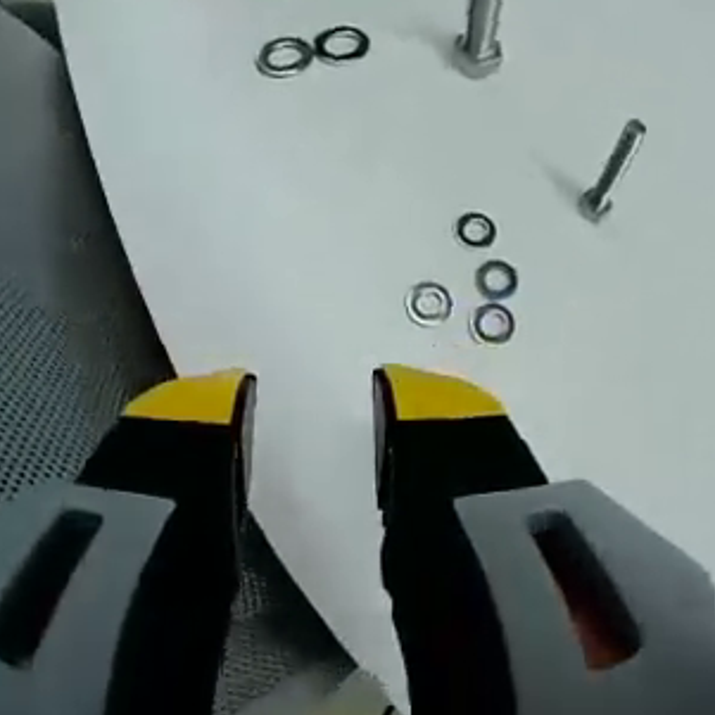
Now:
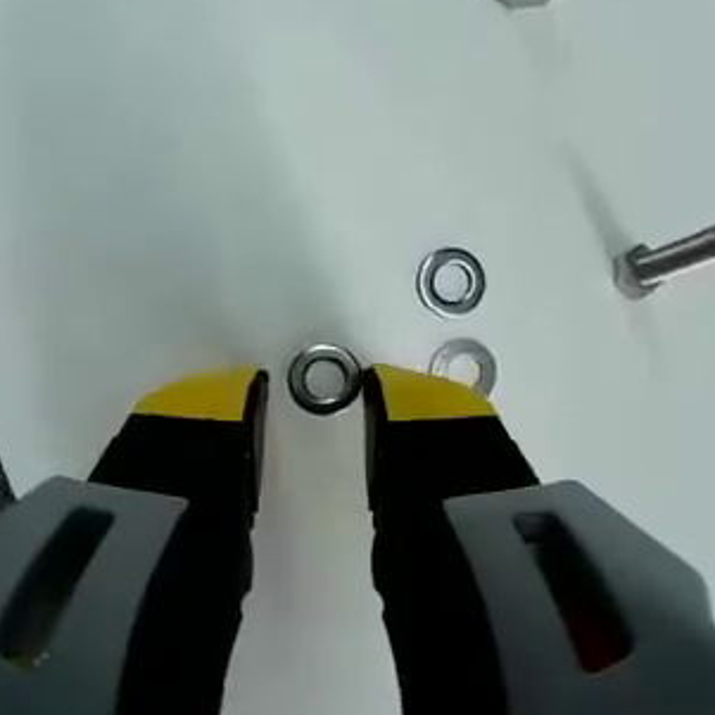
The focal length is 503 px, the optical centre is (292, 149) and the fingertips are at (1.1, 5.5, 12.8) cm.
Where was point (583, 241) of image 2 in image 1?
[549, 195]
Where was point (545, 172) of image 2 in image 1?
[516, 163]
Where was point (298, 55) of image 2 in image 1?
[354, 132]
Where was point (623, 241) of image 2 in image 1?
[580, 187]
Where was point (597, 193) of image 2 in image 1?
[555, 168]
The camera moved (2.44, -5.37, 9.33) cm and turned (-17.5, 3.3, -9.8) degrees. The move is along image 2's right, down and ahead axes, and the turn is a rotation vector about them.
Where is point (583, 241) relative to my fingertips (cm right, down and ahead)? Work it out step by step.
In image 1: (549, 195)
Lens distortion: large, but it mostly cancels out here
With the camera's turn undone = (549, 195) rotated by (17.5, -3.3, 9.8) degrees = (517, 82)
Shift in y = 82 - 241 = -159 px
Pixels from centre = 82 - 149 = -67 px
Depth = (focal length × move down - pixels from centre × move ahead) / shift = (503 × (-5.37) - (-67) × 9.33) / (-159) = (-2701.11 - (-625.11)) / (-159) = -2076 / (-159) = 13.1 cm
Right of the camera ≈ 8.7 cm
Down from the camera ≈ 2.7 cm
From the fingertips = (right, down, depth) - fingertips = (8.7, 2.7, 13.1) - (1.1, 5.5, 12.8) = (7.6, -2.8, 0.3) cm
Would the fingertips close on that exact spot? no
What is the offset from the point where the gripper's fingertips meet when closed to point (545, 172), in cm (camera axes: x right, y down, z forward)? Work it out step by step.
In image 1: (516, 163)
Lens distortion: large, but it mostly cancels out here
With the camera's turn undone = (516, 163) rotated by (17.5, -3.3, 9.8) degrees = (495, 45)
Shift in y = 45 - 172 = -127 px
Pixels from centre = 45 - 149 = -104 px
Depth = (focal length × move down - pixels from centre × move ahead) / shift = (503 × (-5.37) - (-104) × 9.33) / (-127) = (-2701.11 - (-970.32)) / (-127) = -1730.79 / (-127) = 13.6 cm
Right of the camera ≈ 7.5 cm
Down from the camera ≈ 0.7 cm
From the fingertips = (right, down, depth) - fingertips = (7.5, 0.7, 13.6) - (1.1, 5.5, 12.8) = (6.4, -4.8, 0.8) cm
Would the fingertips close on that exact spot? no
